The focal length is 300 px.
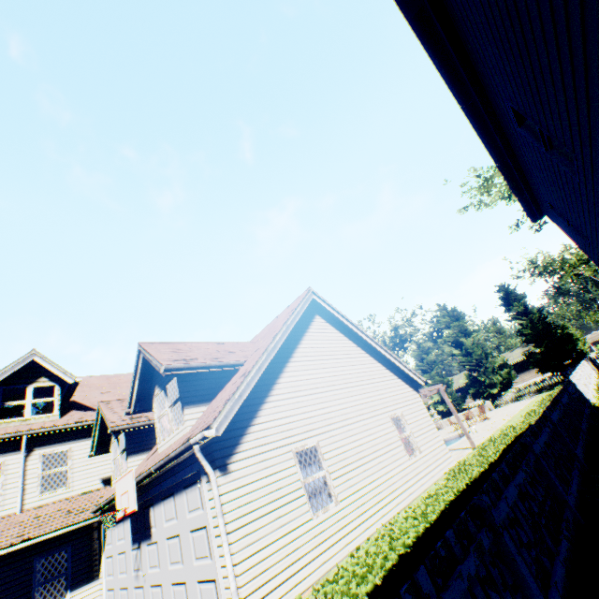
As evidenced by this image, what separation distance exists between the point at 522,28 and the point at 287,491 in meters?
8.65

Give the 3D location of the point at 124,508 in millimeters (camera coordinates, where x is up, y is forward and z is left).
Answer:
(-6068, 8688, 5090)

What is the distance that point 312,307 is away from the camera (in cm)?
1212

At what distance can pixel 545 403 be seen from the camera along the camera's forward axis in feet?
65.5

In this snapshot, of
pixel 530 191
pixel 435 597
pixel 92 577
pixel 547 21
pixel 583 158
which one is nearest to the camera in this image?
pixel 435 597

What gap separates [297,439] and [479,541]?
5.75 meters

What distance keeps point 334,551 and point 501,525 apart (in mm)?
5389

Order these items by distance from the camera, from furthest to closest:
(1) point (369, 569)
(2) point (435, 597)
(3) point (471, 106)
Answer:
(3) point (471, 106), (1) point (369, 569), (2) point (435, 597)

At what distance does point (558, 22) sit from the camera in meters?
2.50

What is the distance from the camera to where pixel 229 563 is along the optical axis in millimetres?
5562

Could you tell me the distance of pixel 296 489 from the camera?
23.6ft

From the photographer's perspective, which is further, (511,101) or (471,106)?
(471,106)

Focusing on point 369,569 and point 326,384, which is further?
point 326,384

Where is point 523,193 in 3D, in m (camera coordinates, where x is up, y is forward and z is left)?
(3.30, 9.30, -6.96)

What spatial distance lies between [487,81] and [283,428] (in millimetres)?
8521

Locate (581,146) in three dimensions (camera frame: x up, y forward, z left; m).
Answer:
(2.01, 3.93, -3.70)

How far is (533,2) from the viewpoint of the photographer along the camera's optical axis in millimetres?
2562

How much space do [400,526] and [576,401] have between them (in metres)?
8.18

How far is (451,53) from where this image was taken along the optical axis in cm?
491

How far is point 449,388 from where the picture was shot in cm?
3812

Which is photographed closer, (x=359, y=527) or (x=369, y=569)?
(x=369, y=569)

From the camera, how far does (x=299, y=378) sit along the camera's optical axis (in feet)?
30.8

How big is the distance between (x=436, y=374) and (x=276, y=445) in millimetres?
36487
